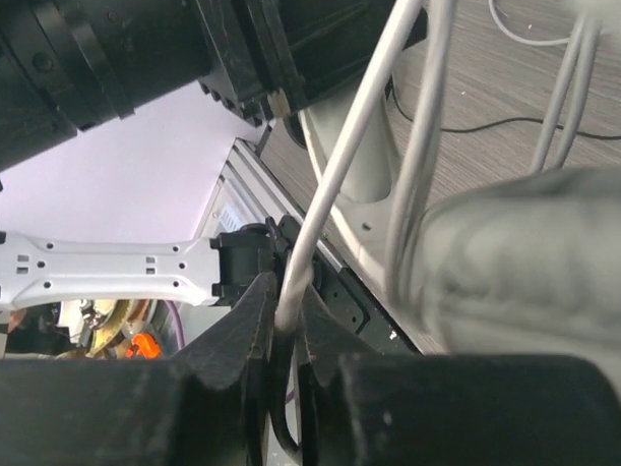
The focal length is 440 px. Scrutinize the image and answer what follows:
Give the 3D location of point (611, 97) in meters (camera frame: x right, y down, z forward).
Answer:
(0.219, -0.099, 0.327)

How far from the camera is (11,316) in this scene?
67.1cm

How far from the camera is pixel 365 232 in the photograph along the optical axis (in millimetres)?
172

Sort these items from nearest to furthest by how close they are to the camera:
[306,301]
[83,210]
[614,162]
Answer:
[306,301], [614,162], [83,210]

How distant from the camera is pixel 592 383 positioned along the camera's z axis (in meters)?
0.034

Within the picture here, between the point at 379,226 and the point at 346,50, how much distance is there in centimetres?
7.2

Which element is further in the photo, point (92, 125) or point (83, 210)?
point (83, 210)

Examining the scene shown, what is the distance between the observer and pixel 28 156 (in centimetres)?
15.1

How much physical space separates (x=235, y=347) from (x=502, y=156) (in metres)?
0.361

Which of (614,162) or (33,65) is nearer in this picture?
(33,65)

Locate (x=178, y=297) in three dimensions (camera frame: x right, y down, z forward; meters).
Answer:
(-0.130, 0.064, 0.427)

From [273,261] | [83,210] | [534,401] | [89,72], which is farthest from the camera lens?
[83,210]

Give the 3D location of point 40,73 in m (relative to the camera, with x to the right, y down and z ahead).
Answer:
(-0.084, -0.049, 0.131)

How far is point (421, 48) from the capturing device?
46.6cm

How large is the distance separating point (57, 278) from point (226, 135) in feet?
1.372

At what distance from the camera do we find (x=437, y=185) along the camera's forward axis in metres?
0.433

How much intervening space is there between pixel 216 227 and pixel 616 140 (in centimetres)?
58.8

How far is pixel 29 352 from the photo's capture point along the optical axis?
1.313m

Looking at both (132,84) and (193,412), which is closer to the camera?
(193,412)

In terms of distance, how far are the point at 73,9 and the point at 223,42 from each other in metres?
0.046

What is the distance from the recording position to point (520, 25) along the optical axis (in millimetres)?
384

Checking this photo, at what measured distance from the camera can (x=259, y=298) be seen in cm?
11.9

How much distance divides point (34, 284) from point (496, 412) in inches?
16.60
